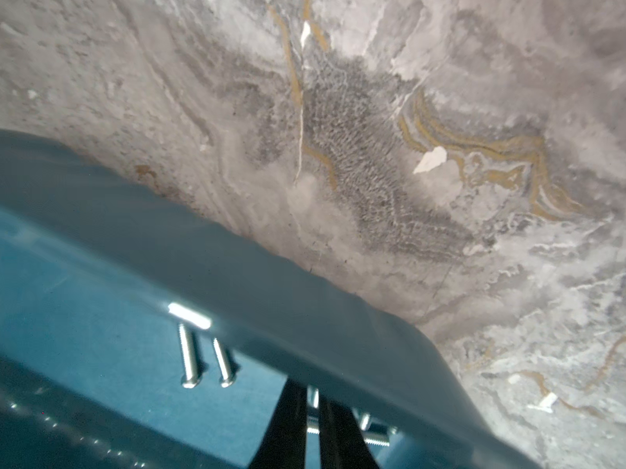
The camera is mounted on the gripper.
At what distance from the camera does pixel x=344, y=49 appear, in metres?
0.09

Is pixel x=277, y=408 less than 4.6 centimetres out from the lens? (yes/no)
No.

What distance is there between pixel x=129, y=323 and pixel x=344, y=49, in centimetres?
15

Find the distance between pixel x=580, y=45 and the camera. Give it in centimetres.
9

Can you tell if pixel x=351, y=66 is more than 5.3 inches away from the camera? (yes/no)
No.

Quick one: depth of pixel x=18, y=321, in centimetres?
13

